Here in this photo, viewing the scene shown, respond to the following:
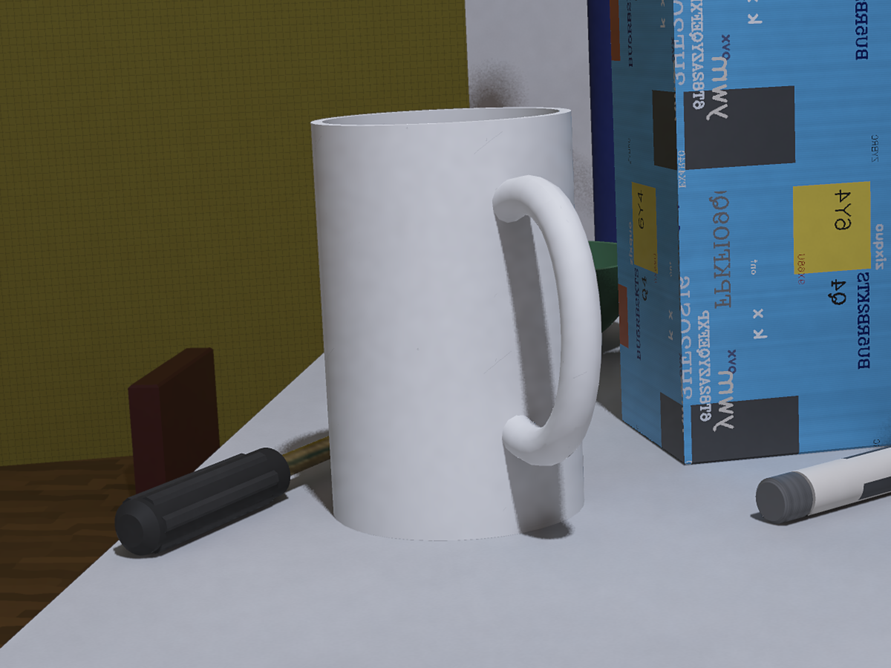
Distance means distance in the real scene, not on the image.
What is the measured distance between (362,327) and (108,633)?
0.350 feet

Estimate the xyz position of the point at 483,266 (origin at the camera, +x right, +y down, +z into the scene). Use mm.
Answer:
(10, -17, 464)

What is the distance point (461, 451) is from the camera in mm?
471

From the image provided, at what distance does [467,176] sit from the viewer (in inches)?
18.06

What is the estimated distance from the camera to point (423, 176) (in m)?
0.459

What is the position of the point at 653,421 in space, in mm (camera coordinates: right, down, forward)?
(64, 27, 567)

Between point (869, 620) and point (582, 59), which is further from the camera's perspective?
point (582, 59)

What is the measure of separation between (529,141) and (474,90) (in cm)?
86.3

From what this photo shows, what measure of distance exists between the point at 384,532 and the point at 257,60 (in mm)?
2863

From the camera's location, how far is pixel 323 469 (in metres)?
0.556

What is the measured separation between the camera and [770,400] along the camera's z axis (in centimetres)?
54.2

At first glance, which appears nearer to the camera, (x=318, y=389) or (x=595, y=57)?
(x=318, y=389)

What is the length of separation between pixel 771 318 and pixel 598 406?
103mm

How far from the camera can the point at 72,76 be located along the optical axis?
3229 mm

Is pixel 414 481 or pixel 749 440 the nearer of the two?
pixel 414 481

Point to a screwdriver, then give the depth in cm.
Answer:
[210,496], 48.7 cm

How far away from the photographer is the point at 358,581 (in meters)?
0.444

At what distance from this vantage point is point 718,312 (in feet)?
1.753
